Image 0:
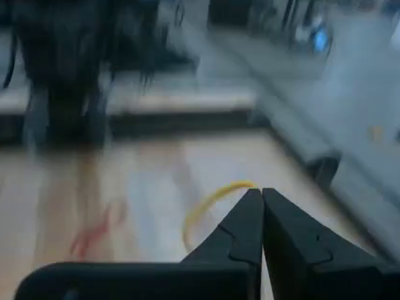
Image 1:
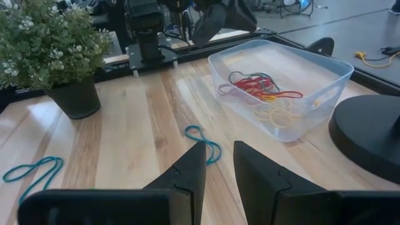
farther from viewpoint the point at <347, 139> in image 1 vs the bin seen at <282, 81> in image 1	the bin seen at <282, 81> in image 1
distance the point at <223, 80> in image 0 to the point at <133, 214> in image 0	108.5 inches
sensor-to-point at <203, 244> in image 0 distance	2.7 inches
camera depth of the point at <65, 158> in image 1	12.5 inches
